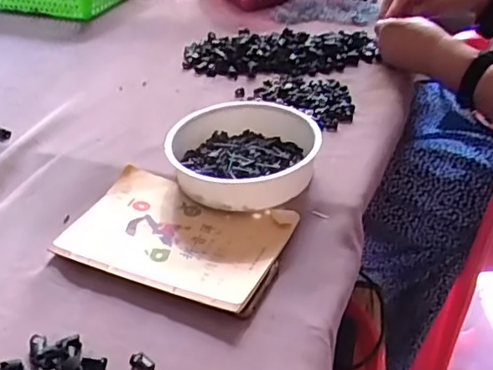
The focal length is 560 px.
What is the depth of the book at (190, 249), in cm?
55.7
